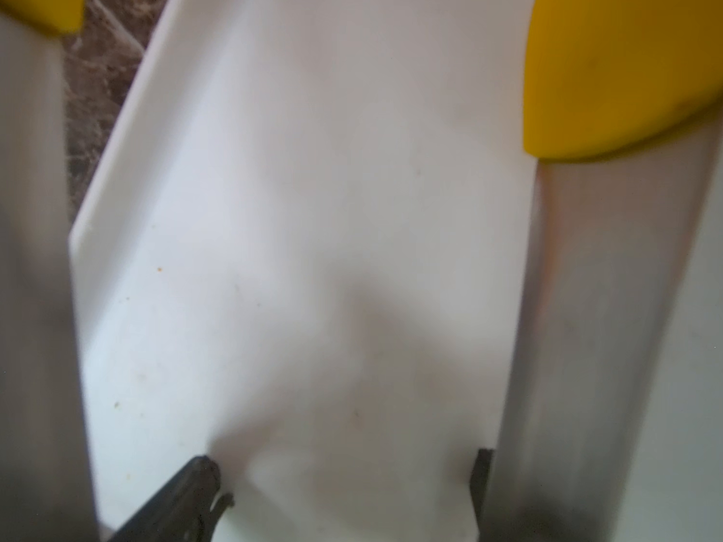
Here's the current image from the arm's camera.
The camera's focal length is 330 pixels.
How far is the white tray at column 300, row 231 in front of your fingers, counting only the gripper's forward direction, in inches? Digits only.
1.0

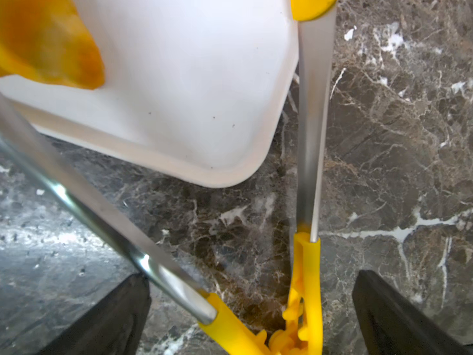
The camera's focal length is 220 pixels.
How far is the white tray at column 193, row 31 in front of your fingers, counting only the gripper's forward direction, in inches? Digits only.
3.7

